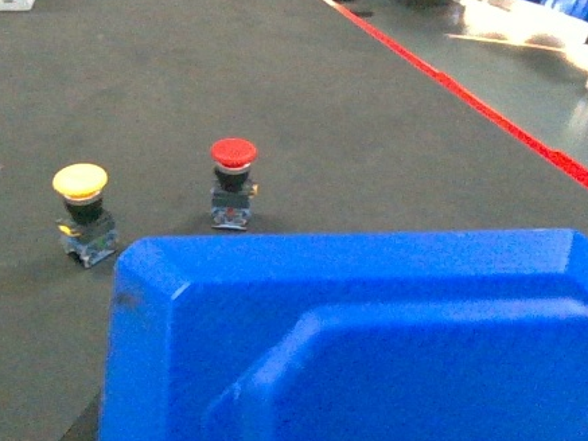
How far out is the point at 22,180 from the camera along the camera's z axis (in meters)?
0.543

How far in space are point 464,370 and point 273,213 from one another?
1.560ft

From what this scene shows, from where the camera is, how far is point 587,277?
78 millimetres

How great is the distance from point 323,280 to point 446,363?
20mm

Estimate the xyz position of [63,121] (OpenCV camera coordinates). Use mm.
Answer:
(-285, -123, 657)

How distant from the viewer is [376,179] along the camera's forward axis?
2.005 feet

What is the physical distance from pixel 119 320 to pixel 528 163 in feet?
2.232

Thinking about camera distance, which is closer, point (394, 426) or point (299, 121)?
point (394, 426)

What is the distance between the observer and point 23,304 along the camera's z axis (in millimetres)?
406

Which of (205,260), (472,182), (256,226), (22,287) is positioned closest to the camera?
(205,260)

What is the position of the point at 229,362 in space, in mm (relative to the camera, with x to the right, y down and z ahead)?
(-8, 18, 68)

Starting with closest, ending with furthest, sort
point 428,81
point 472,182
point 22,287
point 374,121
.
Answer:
1. point 22,287
2. point 472,182
3. point 374,121
4. point 428,81

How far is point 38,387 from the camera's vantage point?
0.351 meters

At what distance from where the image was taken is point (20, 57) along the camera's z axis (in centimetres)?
81.6

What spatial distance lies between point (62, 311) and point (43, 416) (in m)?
0.090

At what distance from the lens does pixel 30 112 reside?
67.0 cm

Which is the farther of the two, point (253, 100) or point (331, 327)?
point (253, 100)

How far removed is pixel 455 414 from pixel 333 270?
2.4cm

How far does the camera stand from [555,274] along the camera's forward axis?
77mm

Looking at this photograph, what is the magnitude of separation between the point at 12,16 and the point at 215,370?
3.636 feet

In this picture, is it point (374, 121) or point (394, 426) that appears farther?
point (374, 121)

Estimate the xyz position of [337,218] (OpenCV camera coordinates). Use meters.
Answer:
(0.041, -0.002, 0.538)

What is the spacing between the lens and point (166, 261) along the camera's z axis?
75 mm
